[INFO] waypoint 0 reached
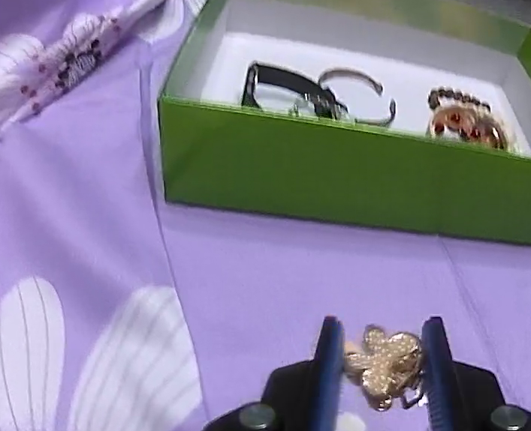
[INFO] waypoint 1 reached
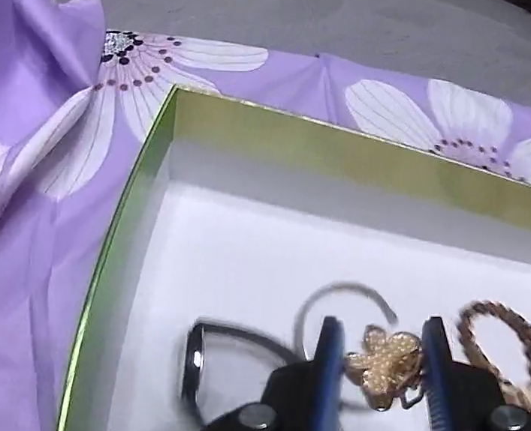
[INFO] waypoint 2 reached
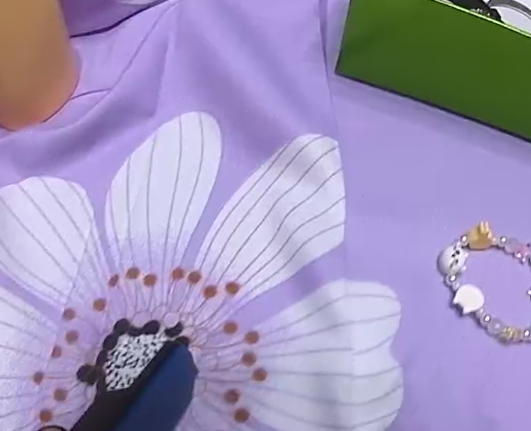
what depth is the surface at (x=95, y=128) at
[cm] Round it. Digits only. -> 24
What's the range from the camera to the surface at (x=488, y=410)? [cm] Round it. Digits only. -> 18
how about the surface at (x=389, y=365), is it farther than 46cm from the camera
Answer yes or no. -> no
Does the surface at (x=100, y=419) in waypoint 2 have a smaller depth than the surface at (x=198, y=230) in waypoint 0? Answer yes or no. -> yes
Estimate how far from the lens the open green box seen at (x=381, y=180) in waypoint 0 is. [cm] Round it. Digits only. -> 23
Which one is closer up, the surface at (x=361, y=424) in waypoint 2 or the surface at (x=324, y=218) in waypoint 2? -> surface at (x=361, y=424) in waypoint 2
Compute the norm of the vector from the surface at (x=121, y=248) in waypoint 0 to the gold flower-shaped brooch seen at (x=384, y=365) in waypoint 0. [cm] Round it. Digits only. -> 15
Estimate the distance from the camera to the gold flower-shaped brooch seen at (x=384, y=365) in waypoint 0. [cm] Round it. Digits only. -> 12
